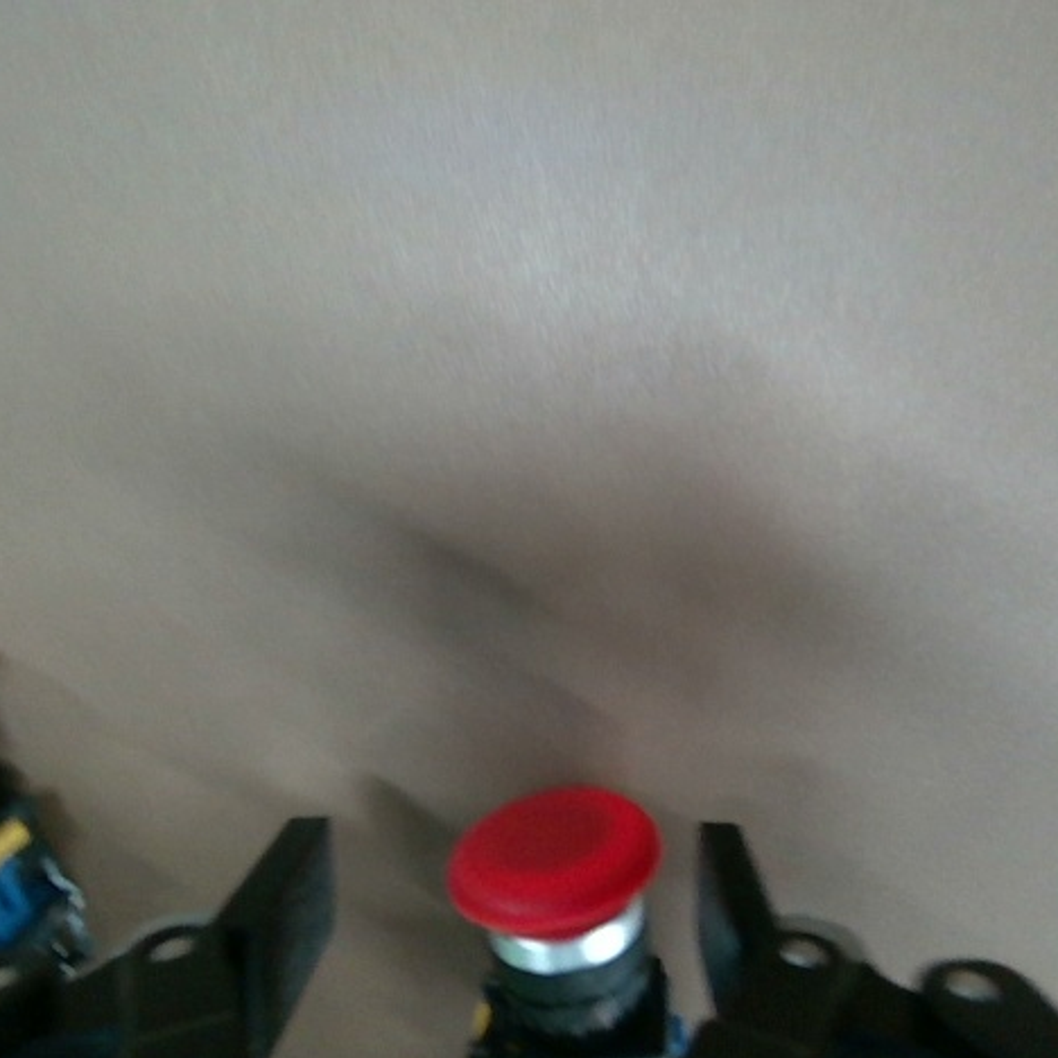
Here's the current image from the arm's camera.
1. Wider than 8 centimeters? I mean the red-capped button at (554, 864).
no
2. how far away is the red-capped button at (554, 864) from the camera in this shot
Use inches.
6.0 inches
